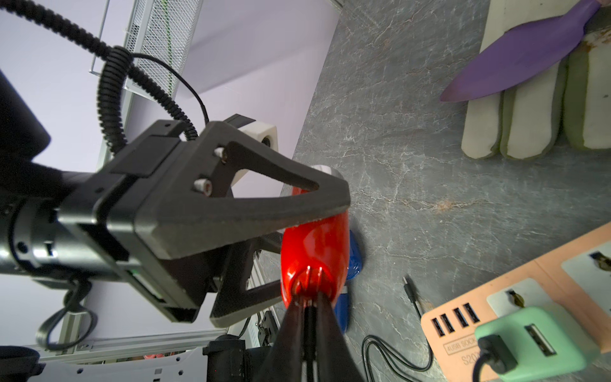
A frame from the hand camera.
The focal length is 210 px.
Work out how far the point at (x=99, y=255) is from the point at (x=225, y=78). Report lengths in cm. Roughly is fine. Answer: about 53cm
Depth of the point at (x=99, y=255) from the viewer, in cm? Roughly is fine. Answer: about 9cm
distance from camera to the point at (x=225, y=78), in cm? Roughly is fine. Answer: about 53cm
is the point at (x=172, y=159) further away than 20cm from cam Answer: no
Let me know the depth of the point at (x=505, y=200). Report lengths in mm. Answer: about 190mm
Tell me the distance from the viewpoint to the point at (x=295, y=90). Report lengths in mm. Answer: about 598mm
